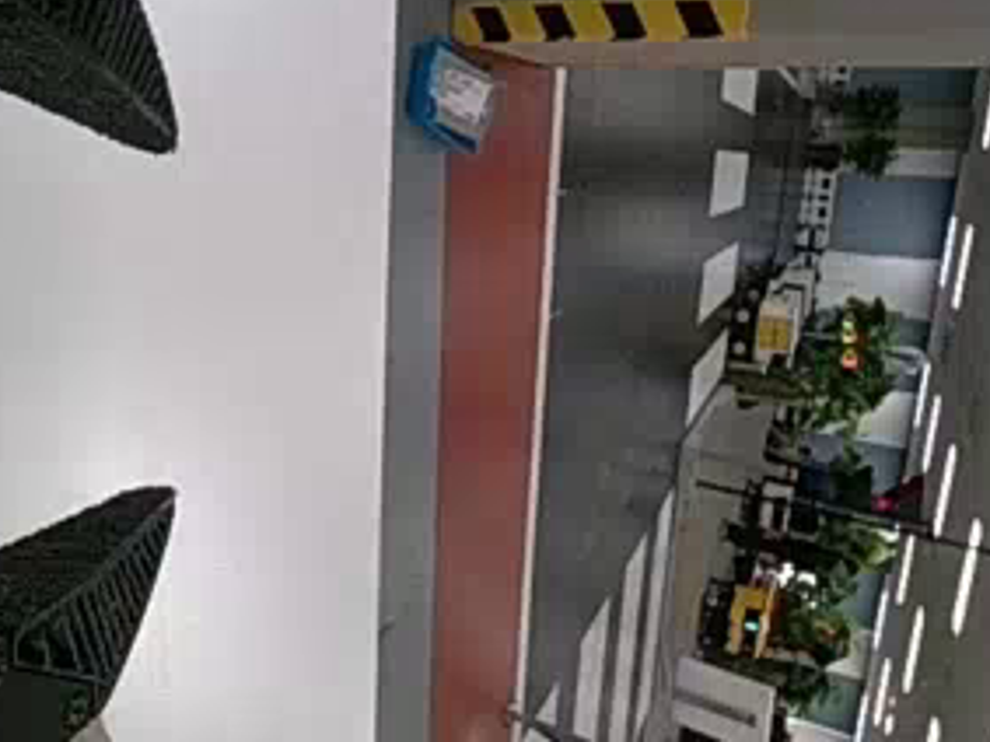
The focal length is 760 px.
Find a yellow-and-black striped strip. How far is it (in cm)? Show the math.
Pixel: (641, 15)
Edge pixels: (456, 21), (750, 17)
Apparent size = sqrt((750 - 456)**2 + (21 - 17)**2) = 294 px
Real size ~ 78.7 cm
Distance = focal length * real size / apparent size = 760 * 78.7 / 294 = 203.4 cm
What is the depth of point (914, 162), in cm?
1234.5
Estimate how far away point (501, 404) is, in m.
2.892
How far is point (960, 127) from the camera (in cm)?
1194.7
